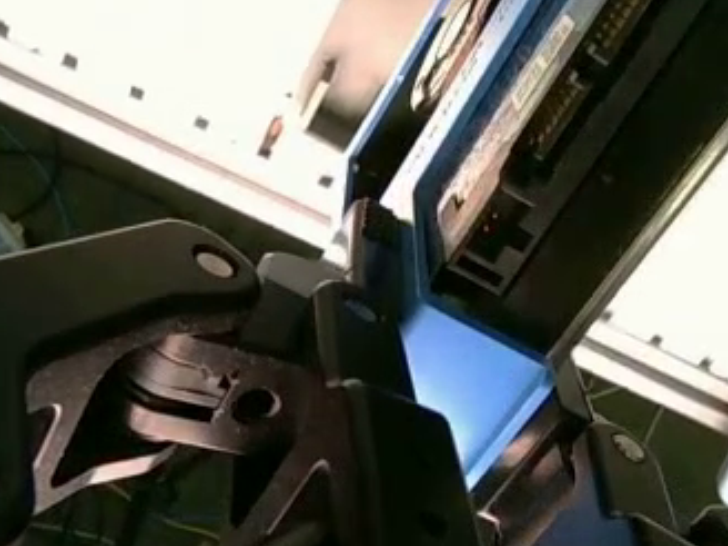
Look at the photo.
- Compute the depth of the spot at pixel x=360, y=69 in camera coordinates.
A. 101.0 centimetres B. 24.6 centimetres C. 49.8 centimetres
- C
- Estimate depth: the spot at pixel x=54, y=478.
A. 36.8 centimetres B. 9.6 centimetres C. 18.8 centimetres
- B
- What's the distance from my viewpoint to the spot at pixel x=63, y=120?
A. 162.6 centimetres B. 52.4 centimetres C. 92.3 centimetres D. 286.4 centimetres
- B
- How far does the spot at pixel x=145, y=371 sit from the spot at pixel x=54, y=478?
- 1.6 centimetres
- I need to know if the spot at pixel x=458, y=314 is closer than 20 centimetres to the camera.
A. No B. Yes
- B
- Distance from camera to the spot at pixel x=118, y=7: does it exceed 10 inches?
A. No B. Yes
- B
